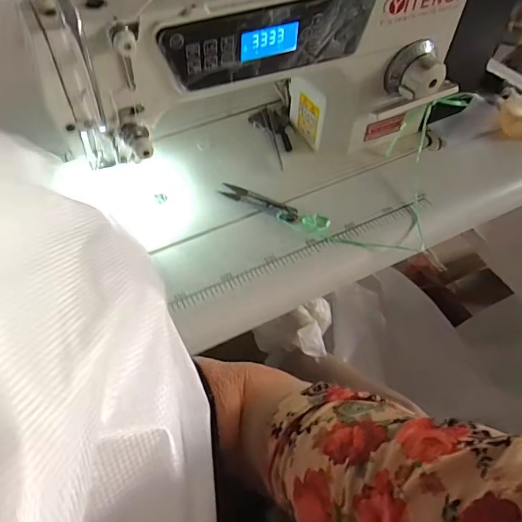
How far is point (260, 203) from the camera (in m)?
0.491
